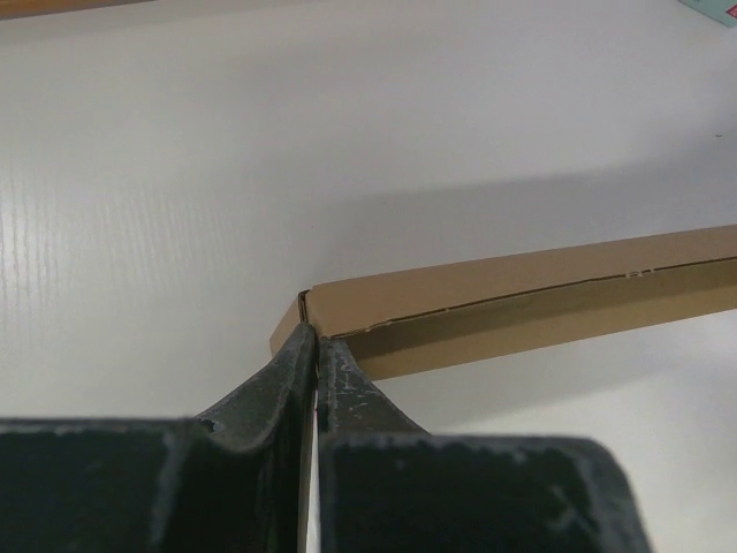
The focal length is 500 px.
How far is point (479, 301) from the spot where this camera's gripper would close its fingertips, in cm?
5.0

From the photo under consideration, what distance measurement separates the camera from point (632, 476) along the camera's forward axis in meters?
0.319

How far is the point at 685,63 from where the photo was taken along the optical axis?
0.391 meters

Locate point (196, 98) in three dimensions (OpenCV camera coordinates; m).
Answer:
(-0.101, -0.104, 0.284)

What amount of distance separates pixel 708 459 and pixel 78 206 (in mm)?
418

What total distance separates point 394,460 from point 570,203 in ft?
1.119

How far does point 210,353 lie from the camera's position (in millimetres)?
263

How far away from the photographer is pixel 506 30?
0.351 m

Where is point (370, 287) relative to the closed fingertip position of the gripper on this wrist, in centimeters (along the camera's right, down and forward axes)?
(1.5, -1.5, 1.2)

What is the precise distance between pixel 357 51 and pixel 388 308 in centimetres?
22.8

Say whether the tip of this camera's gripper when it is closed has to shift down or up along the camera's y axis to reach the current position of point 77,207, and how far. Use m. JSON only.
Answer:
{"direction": "up", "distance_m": 0.055}

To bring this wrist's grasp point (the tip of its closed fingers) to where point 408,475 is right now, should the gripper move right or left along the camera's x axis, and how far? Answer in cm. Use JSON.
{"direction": "right", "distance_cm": 1.7}

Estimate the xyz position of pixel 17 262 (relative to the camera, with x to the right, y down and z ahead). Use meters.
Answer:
(-0.181, -0.007, 0.245)

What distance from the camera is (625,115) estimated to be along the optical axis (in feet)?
1.202

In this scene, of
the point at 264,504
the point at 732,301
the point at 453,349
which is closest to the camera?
the point at 264,504

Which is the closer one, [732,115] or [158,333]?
[158,333]

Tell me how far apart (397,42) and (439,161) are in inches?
3.33

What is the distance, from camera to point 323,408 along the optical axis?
0.088 meters

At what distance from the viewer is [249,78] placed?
0.295 m

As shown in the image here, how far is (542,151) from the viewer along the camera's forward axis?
0.342 m

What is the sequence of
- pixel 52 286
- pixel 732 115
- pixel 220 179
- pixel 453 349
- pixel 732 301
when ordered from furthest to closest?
pixel 732 115
pixel 220 179
pixel 52 286
pixel 732 301
pixel 453 349

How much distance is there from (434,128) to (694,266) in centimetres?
18.5

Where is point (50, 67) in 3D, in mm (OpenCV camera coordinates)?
(-177, -116, 264)

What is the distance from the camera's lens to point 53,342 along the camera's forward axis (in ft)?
0.798

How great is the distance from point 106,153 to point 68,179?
0.024 m

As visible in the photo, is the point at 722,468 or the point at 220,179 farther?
the point at 722,468

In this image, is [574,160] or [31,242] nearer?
[31,242]
